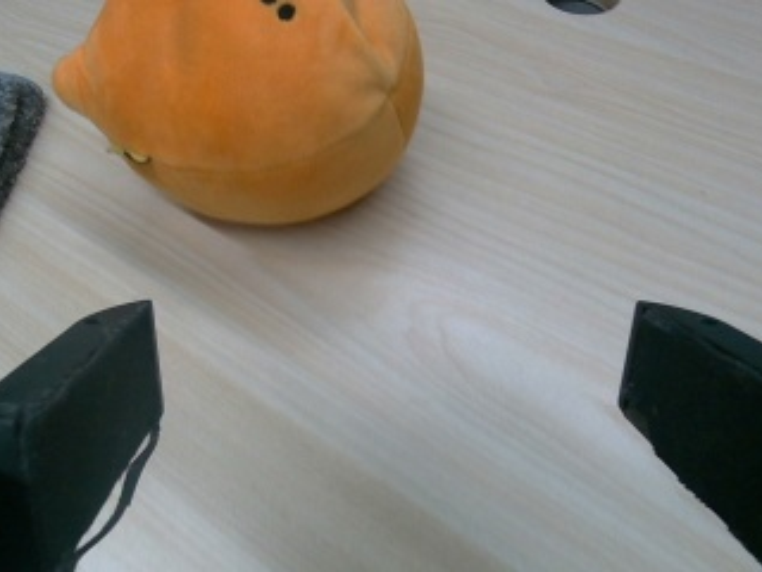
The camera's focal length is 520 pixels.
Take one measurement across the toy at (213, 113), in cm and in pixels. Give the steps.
Actual size ~ 13.6 cm
Edge pixels: (79, 113), (417, 113)
Size in the image = 417 - 79 = 338 px
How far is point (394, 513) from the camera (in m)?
0.180
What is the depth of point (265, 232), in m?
0.245
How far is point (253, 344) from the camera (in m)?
0.216
